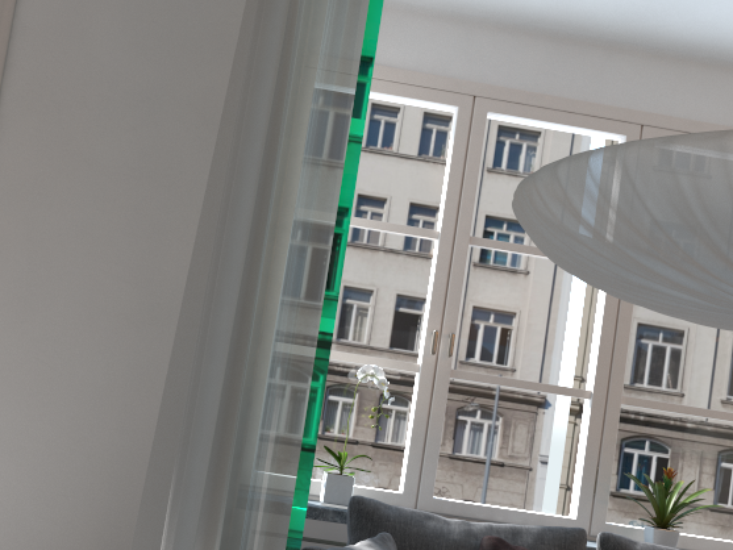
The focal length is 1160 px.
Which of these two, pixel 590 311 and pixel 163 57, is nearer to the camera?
pixel 163 57

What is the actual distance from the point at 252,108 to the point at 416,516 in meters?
2.37

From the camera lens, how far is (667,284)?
2179 millimetres

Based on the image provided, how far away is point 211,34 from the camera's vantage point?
11.8 feet

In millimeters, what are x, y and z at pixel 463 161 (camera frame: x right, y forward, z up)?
(384, 4631, 449)

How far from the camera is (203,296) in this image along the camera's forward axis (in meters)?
1.77

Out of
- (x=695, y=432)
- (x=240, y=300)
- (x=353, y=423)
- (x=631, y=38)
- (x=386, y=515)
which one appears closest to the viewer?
(x=240, y=300)

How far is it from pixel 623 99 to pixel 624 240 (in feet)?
9.24

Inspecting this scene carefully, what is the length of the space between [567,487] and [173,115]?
5238 centimetres

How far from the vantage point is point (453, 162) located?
4.62m

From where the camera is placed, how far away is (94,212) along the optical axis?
351 centimetres

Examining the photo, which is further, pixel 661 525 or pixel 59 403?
pixel 661 525

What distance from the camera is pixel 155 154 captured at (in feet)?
11.6

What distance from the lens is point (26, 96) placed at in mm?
3524

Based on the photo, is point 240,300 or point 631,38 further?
point 631,38

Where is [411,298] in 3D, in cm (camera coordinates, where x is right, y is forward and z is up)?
(231, 6038, -121)

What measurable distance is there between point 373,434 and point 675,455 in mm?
15260

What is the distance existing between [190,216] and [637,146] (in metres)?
1.92

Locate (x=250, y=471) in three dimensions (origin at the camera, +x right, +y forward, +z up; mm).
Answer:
(-190, 1893, -323)

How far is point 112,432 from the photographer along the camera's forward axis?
344 centimetres

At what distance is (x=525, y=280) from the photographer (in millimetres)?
58833

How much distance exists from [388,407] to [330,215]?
5927cm

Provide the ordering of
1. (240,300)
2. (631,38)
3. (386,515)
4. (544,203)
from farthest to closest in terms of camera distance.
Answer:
(631,38)
(386,515)
(544,203)
(240,300)
